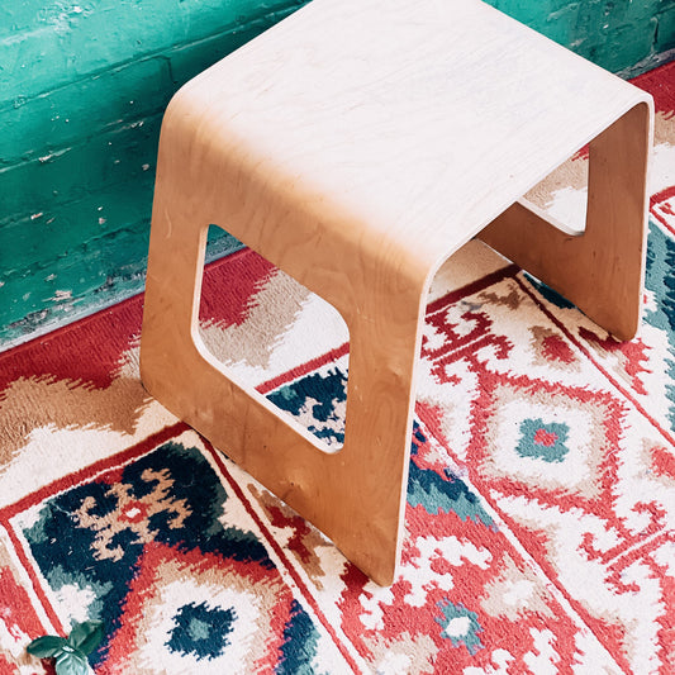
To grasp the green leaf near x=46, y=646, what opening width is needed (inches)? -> 1.0
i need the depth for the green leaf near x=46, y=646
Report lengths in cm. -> 164.2
